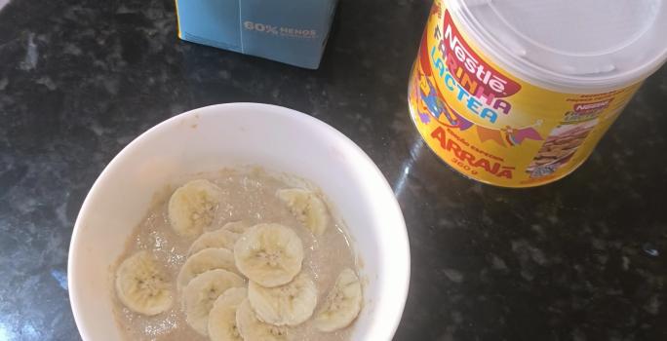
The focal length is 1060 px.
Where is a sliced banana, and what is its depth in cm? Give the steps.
Location: (269, 254)
Edges: (234, 250), (302, 258)
Span in the image = sqrt((302 - 234)^2 + (258 - 250)^2) = 68 px
Real span ≈ 2.9 cm
Depth = focal length * real span / span in the image = 1060 * 2.9 / 68 = 45.2 cm
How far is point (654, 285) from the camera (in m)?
0.47
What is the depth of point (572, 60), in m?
0.41
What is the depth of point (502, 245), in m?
0.47
